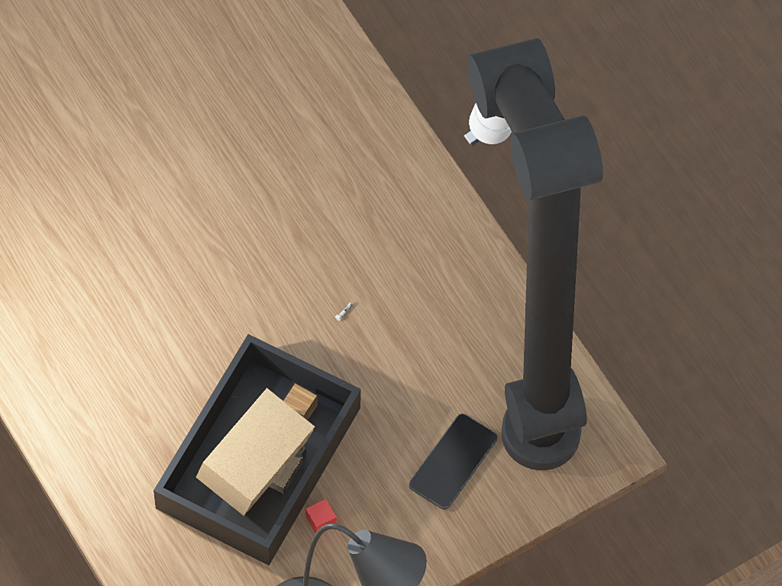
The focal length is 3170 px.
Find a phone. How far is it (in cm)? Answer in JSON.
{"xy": [453, 461], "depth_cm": 494.4}
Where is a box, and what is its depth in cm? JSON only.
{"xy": [255, 452], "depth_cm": 481.5}
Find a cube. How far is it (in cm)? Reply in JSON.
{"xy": [302, 400], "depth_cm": 494.5}
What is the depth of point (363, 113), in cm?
521.9
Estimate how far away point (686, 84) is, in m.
6.184
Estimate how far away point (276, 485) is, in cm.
490.5
